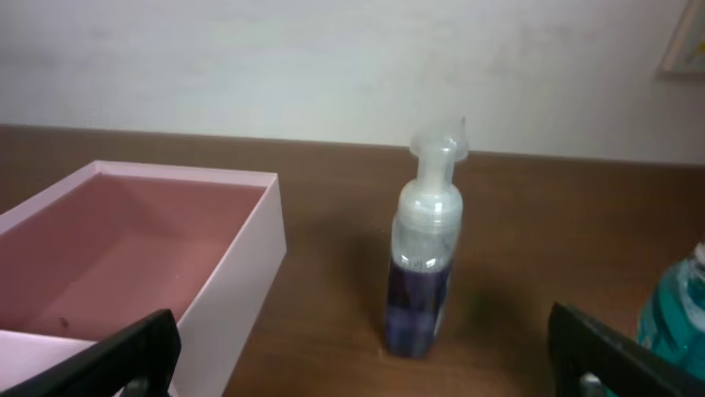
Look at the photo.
Is the teal bottle to your left, gripper-wise? Return a boolean. False
Tell me how much farther the gripper must advance to line up with the teal bottle. Report lengths in centimeters. 4.8
